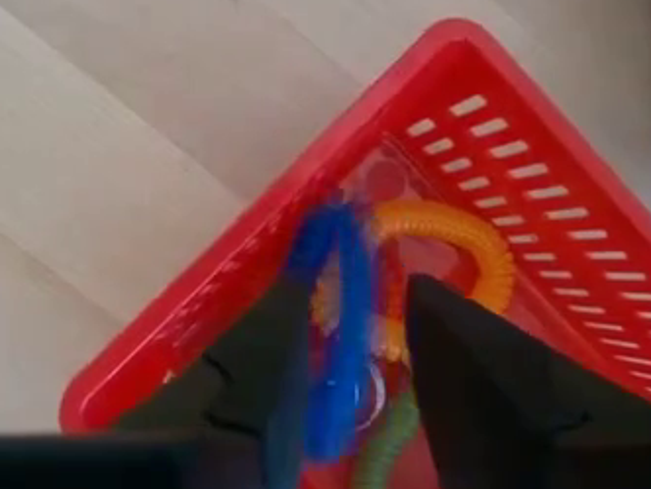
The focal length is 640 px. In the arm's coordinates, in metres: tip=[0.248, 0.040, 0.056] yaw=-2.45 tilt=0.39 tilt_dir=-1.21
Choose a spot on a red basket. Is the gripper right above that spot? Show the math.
Red basket: pixel (567, 195)
Where the gripper would land: (330, 276)
Error right in the picture: about 0.053 m
Error up in the picture: about 0.018 m
Picture right, in the arm's axes = (cos(yaw), sin(yaw)) = (cos(-2.45), sin(-2.45)) = (-0.770, -0.638)
Picture up, in the arm's axes = (-sin(yaw), cos(yaw)) = (0.638, -0.770)
Move = error right * picture right + error up * picture up = 0.053 * (-0.770, -0.638) + 0.018 * (0.638, -0.770) = (-0.029, -0.048) m
Goal = tip + move = (0.248, 0.040) + (-0.029, -0.048) = (0.219, -0.008) m
Distance to move = sqrt((-0.029)^2 + (-0.048)^2) = 0.056 m
Lined up (within 0.02 m)? 0.056 >= 0.02, so no
